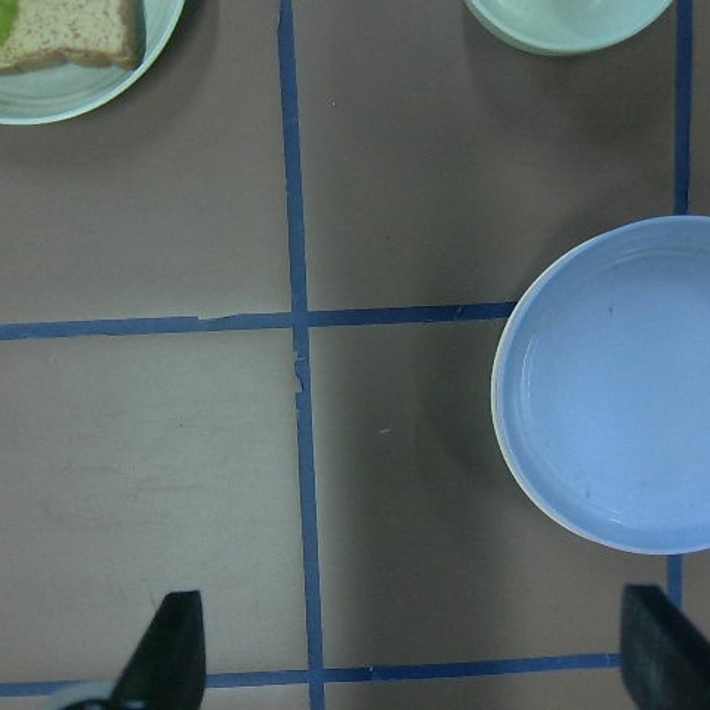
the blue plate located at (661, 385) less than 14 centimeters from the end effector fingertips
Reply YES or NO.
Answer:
NO
